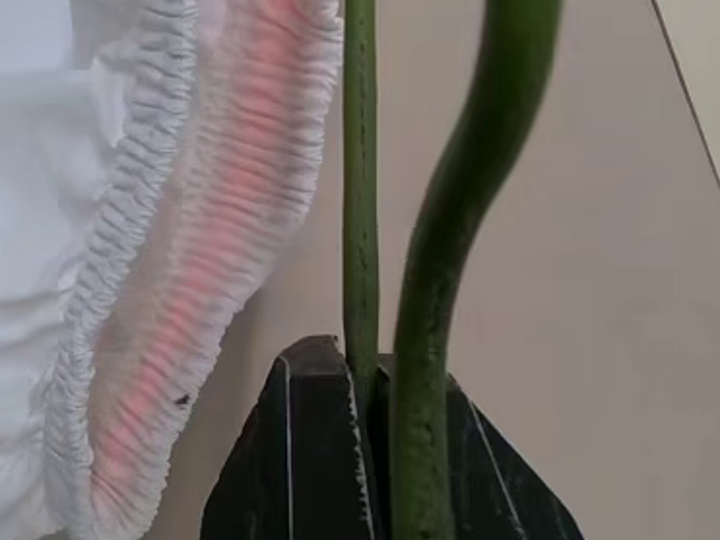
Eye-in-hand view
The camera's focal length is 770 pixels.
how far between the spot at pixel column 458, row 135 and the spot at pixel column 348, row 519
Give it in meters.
0.032 m
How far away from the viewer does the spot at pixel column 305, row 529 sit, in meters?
0.060 m
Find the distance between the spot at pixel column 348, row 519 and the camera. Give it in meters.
0.061 m
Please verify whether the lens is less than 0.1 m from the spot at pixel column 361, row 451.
yes
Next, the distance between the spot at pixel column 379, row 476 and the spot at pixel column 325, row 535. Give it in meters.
0.012 m
